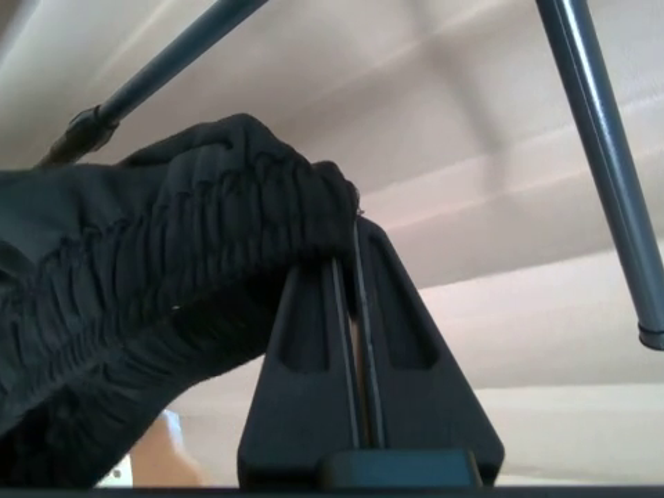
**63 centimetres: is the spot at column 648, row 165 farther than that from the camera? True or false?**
False

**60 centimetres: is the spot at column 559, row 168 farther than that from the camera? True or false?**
False

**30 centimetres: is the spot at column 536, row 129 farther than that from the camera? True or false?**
True

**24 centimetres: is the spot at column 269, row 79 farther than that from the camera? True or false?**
True

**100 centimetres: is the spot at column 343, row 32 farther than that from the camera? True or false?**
False

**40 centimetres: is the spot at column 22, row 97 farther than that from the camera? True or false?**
True

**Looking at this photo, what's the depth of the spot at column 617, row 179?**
32.9 centimetres

